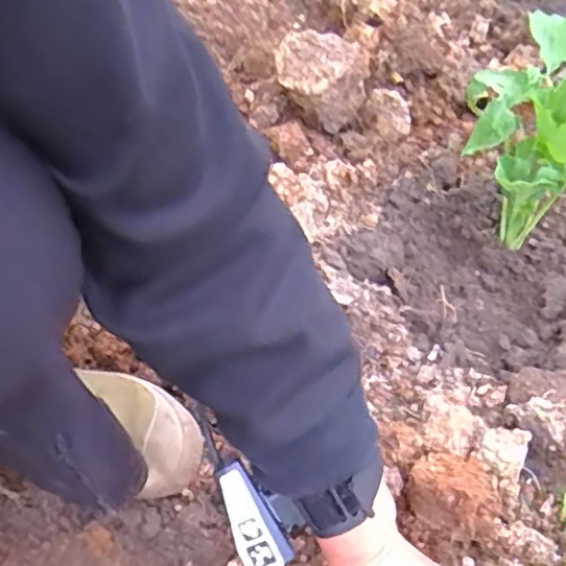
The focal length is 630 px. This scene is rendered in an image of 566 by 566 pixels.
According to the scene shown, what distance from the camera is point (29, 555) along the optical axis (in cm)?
49.0

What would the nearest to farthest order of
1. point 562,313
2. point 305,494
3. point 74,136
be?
point 74,136
point 305,494
point 562,313

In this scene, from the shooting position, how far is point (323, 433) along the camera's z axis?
0.32 meters

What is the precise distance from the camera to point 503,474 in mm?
437

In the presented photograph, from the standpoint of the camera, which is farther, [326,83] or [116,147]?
[326,83]

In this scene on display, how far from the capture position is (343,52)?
2.213 ft

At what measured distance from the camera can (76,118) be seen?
0.21 m

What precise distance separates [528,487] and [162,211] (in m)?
0.35

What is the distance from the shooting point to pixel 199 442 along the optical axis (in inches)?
19.84

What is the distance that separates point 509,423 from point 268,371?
0.26 meters

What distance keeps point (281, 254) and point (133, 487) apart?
24.3 centimetres

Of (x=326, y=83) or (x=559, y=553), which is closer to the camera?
(x=559, y=553)

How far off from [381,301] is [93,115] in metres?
0.42

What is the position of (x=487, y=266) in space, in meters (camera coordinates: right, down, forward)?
(0.206, -0.016, 0.619)

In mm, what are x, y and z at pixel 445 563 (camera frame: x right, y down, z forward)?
(109, 189, 400)

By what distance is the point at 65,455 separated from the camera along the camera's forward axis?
14.05 inches

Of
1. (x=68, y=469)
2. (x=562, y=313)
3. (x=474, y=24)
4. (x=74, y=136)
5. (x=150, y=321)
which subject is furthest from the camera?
(x=474, y=24)

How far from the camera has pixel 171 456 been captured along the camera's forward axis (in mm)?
485

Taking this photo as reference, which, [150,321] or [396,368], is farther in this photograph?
[396,368]

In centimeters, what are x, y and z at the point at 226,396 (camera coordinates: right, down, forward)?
(-2.7, 5.6, 31.2)

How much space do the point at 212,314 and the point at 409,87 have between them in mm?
521

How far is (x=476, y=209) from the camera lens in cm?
64.4

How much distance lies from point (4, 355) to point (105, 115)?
8.0 cm
